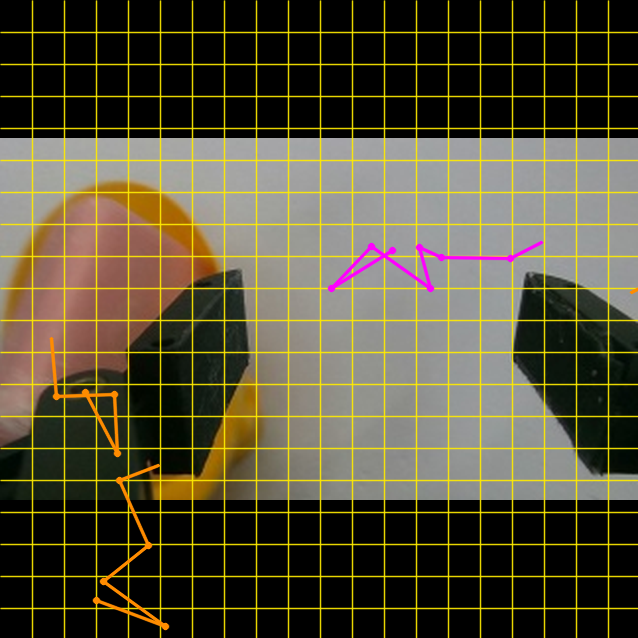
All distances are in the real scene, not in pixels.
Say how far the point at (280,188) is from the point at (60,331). Best guess: 15.5 cm.
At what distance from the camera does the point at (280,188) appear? 23.7 cm.
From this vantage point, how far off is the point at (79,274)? 11.5 cm, roughly.
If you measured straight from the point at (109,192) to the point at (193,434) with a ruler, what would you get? Estimated: 12.8 cm.
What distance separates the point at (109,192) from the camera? Maybe 17.0 cm.
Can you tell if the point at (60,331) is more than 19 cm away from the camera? no
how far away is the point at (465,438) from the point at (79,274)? Around 14.9 cm.
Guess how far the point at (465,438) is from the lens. Depth: 17.4 cm.
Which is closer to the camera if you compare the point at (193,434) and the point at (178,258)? The point at (193,434), I think.
